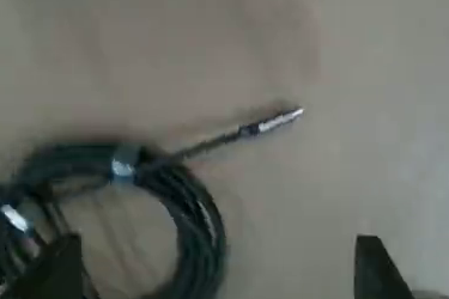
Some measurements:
Input: Is the coil located at x=105, y=211 to your left, gripper-wise?
Output: yes
Input: How far does the hand have to reach forward to get level with the coil located at x=105, y=211? Round it.
Output: Approximately 11 cm.
